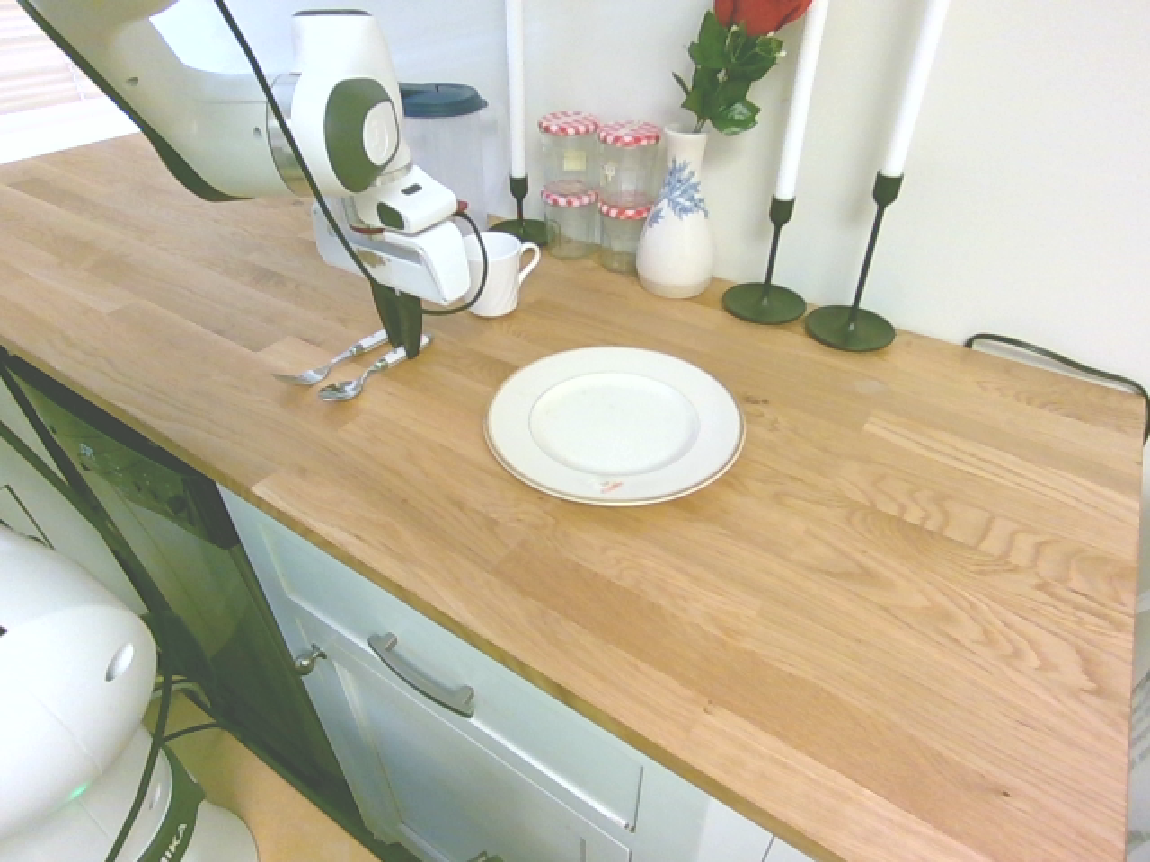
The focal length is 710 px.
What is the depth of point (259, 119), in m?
0.538
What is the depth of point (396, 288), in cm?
74.8
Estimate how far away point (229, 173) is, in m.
0.563
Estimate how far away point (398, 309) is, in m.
0.769
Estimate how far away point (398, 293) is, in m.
0.752
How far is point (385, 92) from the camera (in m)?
0.588
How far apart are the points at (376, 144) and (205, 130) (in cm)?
12.7
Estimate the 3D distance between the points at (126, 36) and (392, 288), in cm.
32.9
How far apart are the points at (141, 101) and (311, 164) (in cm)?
11.6
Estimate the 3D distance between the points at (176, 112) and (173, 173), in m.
0.055
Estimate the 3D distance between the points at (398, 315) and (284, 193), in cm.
21.0
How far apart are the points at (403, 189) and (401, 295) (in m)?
0.121
